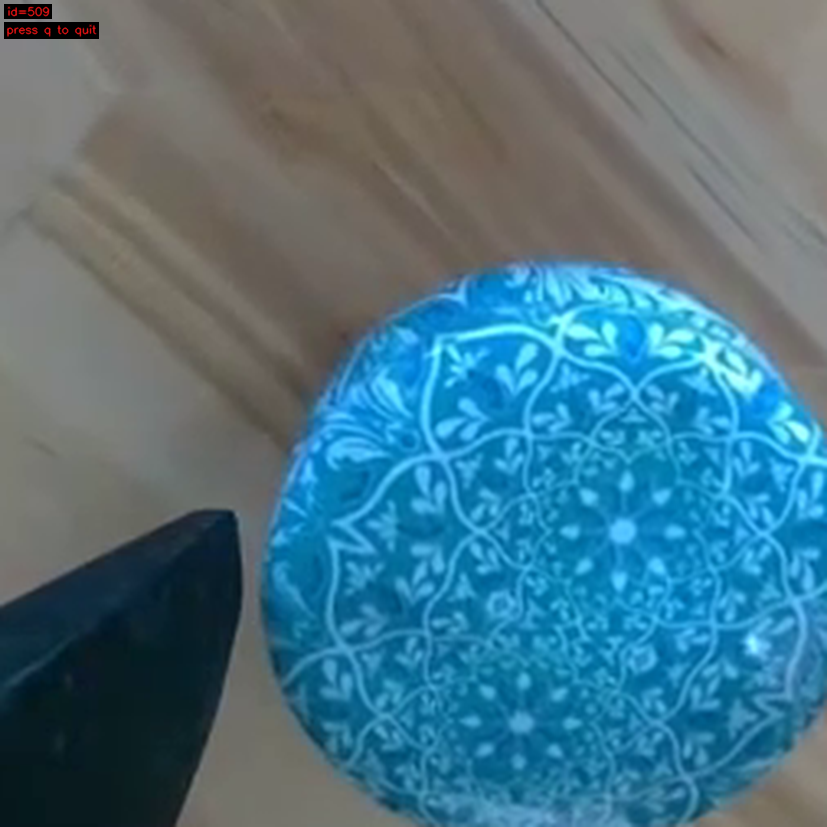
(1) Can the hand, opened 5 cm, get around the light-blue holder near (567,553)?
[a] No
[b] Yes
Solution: a
